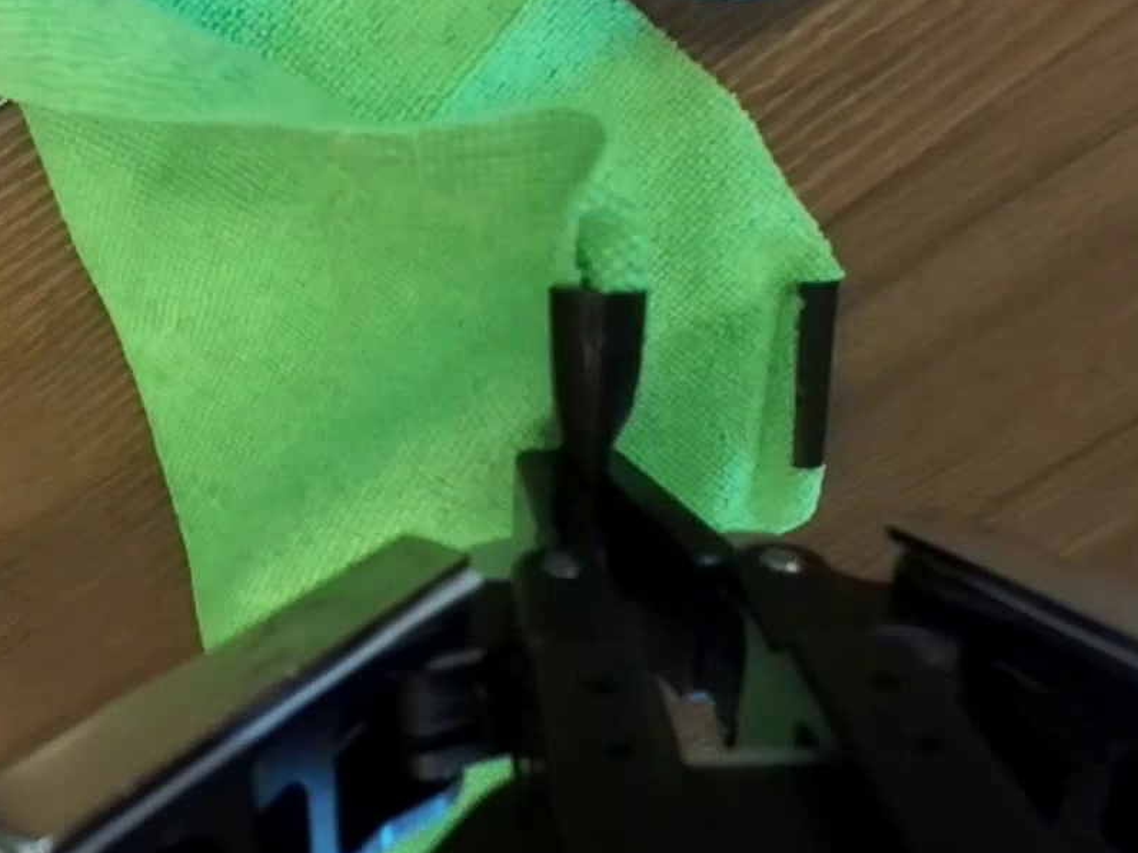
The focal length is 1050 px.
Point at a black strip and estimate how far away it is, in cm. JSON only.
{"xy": [815, 290], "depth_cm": 26.3}
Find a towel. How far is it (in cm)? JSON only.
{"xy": [352, 97], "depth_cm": 24.6}
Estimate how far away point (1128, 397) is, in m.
0.29
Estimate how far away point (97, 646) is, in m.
0.30
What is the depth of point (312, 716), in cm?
10.0
